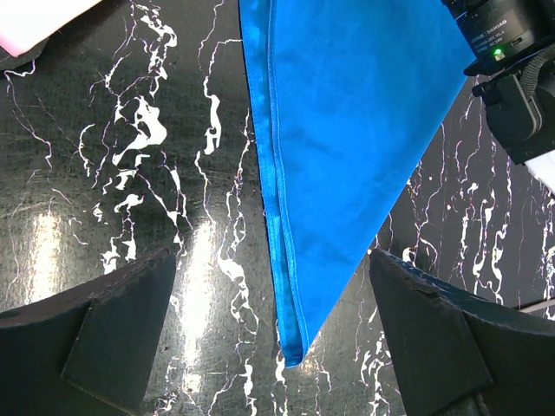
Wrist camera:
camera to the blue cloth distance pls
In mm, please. Roughly 354 mm from the viewpoint.
